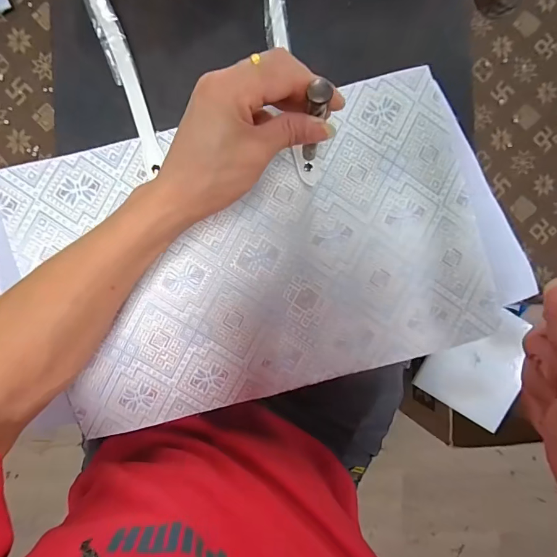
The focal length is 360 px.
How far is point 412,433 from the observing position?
1.142m

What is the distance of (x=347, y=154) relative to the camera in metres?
0.352

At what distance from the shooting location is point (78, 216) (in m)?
0.312

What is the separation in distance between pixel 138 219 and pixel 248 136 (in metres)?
0.094

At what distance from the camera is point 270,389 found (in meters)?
0.355

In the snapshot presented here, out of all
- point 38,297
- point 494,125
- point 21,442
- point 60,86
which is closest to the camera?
point 38,297

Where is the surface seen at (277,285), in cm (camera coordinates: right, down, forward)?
(-0.2, 0.8, 34.3)

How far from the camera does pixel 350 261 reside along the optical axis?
0.353 metres

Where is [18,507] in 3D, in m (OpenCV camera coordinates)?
(-0.748, 0.658, 0.951)

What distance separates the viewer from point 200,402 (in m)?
0.350

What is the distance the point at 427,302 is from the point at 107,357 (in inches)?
12.27

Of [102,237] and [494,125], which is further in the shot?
[494,125]

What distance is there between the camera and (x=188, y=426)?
0.383 metres

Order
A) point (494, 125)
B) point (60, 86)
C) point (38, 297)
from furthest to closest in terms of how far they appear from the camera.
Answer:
point (494, 125), point (60, 86), point (38, 297)

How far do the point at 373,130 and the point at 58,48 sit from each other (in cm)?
30.1

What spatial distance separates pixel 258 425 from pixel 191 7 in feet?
1.457

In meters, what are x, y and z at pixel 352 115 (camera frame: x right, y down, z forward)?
(0.068, -0.154, 0.355)

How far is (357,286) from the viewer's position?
14.02 inches

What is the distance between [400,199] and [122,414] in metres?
0.341

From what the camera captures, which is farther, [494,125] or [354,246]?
[494,125]

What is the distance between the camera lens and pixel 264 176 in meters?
0.342

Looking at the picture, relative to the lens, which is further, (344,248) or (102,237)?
(344,248)

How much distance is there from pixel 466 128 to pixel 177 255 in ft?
0.996
